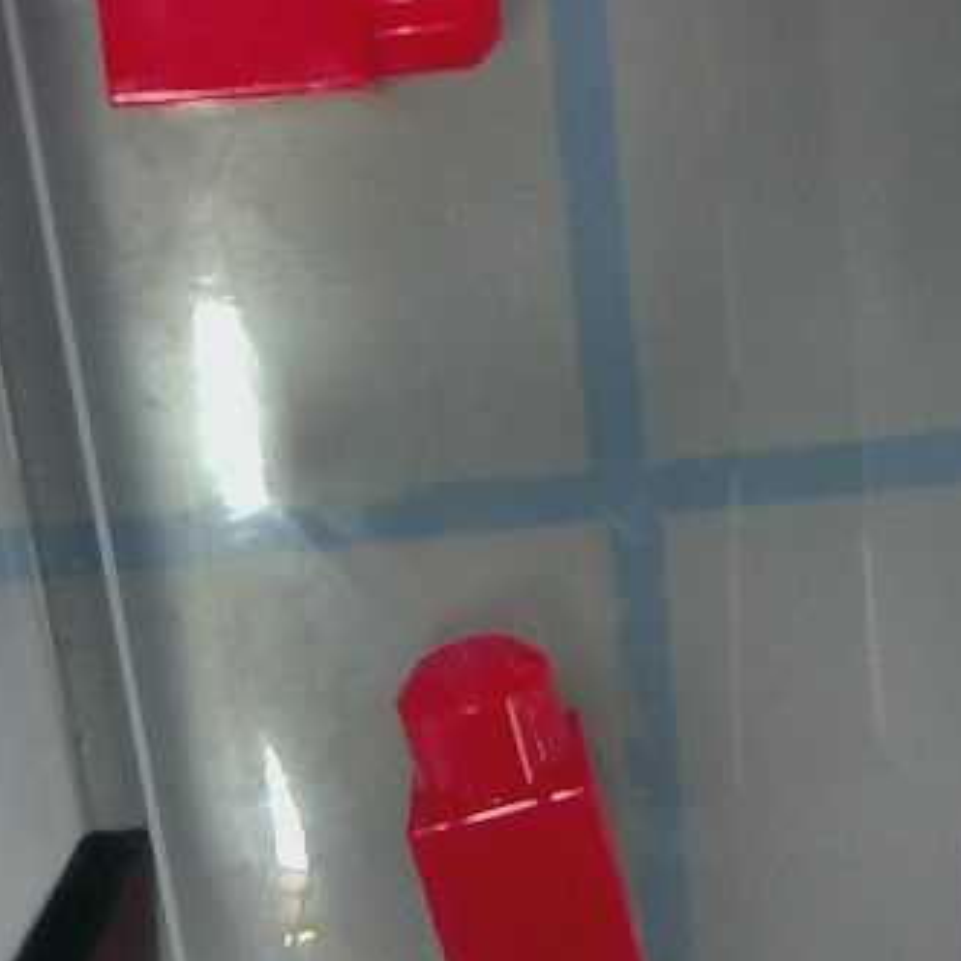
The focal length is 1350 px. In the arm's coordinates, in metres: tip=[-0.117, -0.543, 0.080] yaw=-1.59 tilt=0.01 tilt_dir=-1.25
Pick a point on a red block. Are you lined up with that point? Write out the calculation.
Red block: at (506, 831)
Spot straight below the gripper: (527, 692)
Gap right in the picture ≈ -0.004 m
Gap up in the picture ≈ -0.018 m
Picture right, in the arm's axes = (cos(yaw), sin(yaw)) = (cos(-1.59), sin(-1.59)) = (-0.019, -1.000)
Picture up, in the arm's axes = (-sin(yaw), cos(yaw)) = (1.000, -0.019)
Move = gap right * picture right + gap up * picture up = -0.004 * (-0.019, -1.000) + (-0.018) * (1.000, -0.019) = (-0.018, 0.004) m
Target = tip + move = (-0.117, -0.543) + (-0.018, 0.004) = (-0.135, -0.539) m
Length of the move = sqrt((-0.018)^2 + 0.004^2) = 0.018 m
Lined up (within 0.02 m)? 0.018 < 0.02, so yes
